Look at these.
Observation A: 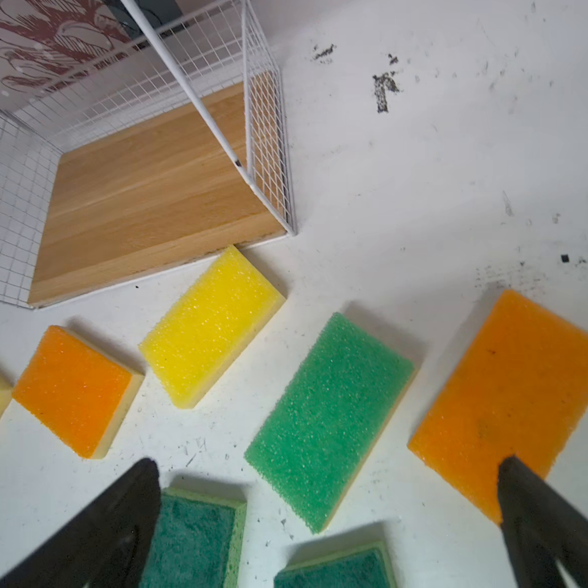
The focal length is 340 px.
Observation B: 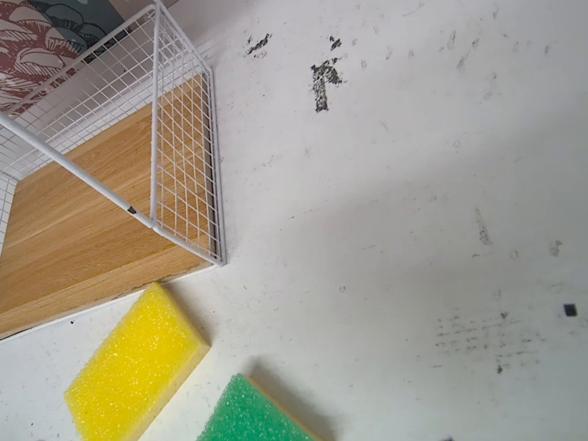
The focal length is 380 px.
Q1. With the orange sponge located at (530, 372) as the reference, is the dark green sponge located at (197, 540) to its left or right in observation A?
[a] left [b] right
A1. a

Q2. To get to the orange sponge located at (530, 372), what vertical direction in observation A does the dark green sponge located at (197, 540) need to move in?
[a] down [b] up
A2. b

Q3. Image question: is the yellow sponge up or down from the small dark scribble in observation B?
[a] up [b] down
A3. b

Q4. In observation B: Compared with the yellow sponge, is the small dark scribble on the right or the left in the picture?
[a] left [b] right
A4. b

